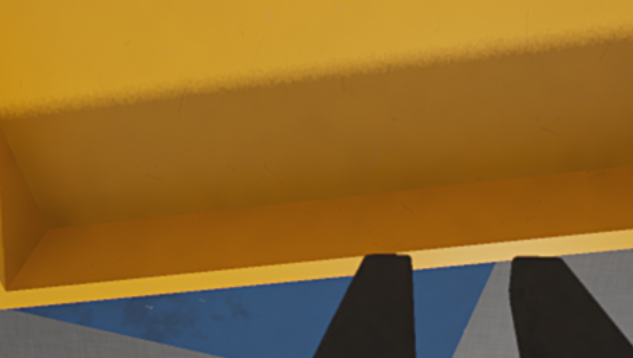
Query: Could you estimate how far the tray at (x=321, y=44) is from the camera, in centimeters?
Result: Roughly 21.7 centimeters.
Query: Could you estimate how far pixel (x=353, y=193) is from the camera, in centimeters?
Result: Roughly 24.4 centimeters.
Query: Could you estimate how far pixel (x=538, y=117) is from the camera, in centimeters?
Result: Roughly 22.2 centimeters.
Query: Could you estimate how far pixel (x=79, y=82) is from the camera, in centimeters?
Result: Roughly 23.3 centimeters.
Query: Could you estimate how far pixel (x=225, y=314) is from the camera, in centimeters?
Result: Roughly 28.2 centimeters.
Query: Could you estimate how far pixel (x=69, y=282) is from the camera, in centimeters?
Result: Roughly 23.6 centimeters.
